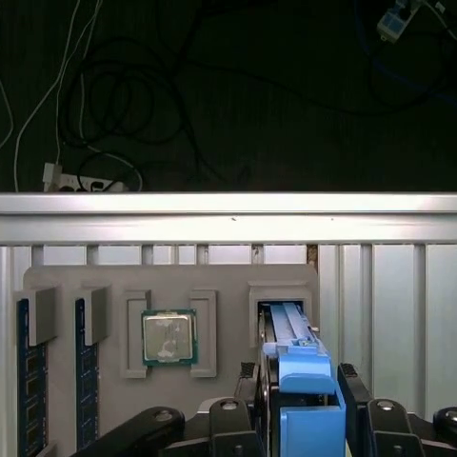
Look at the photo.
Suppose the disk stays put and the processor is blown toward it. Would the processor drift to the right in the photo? Yes.
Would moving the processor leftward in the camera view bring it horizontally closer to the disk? No.
